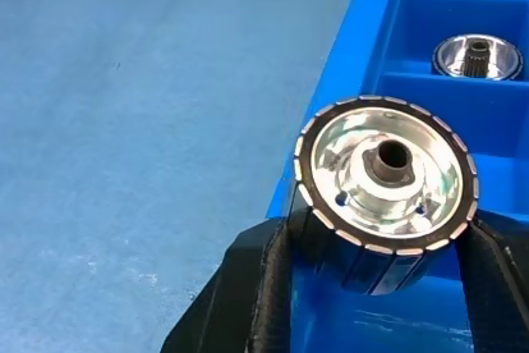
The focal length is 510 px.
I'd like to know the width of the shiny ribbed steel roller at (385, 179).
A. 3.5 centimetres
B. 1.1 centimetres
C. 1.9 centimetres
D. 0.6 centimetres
A. 3.5 centimetres
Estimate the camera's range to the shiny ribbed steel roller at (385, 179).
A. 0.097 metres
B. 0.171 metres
A. 0.097 metres
